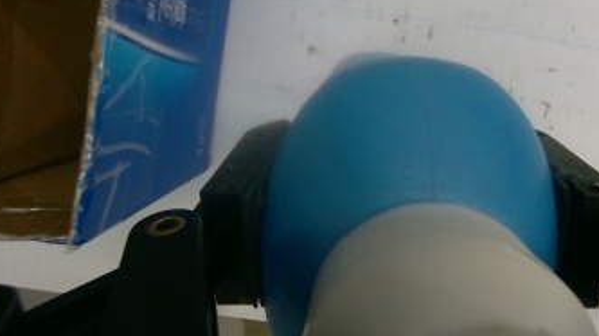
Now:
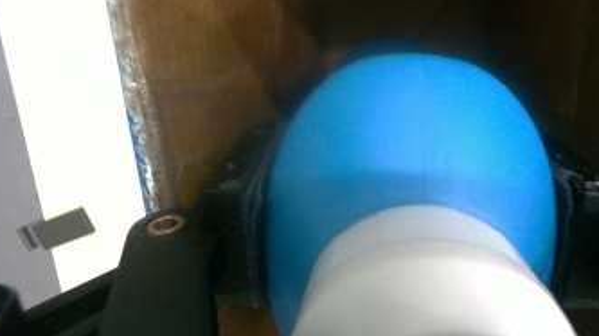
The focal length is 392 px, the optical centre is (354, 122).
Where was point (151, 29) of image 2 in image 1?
out of view
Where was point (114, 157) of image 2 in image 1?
out of view
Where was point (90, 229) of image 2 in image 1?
out of view
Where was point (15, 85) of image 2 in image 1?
out of view
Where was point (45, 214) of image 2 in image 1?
out of view
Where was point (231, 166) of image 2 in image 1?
on the gripper
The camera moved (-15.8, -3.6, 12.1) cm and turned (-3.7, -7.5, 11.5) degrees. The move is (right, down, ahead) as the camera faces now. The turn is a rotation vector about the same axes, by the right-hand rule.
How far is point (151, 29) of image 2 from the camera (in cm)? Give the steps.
Same point in image 1: out of view, so can't triangulate
Depth by eye ≈ 6.9 cm
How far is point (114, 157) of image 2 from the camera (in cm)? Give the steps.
Same point in image 1: out of view, so can't triangulate
Depth by eye ≈ 26.8 cm
